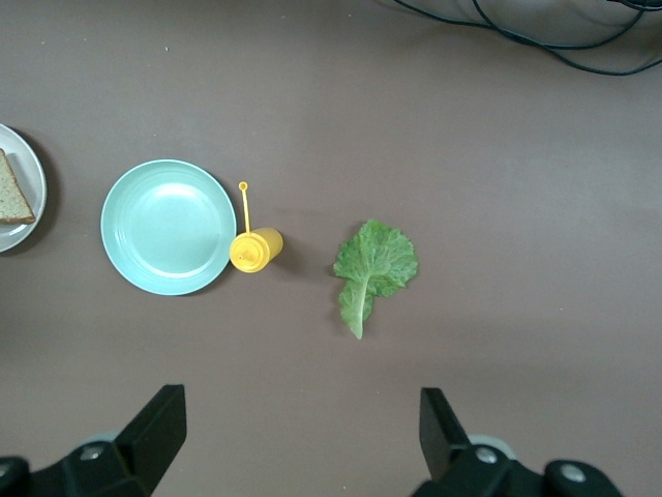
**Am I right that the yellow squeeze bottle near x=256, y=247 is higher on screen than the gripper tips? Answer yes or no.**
Yes.

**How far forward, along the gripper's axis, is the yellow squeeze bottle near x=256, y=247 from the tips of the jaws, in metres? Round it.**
Still 0.30 metres.

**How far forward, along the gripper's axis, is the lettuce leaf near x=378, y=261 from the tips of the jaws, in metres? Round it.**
Still 0.43 metres.

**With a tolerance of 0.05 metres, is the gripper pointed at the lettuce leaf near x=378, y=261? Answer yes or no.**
No

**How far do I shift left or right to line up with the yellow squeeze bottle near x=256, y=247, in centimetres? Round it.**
For the yellow squeeze bottle near x=256, y=247: 8 centimetres left.

